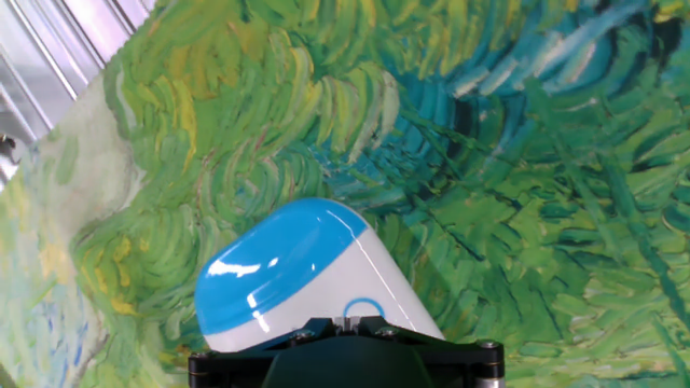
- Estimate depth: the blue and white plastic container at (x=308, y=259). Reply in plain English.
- Looks like 311 mm.
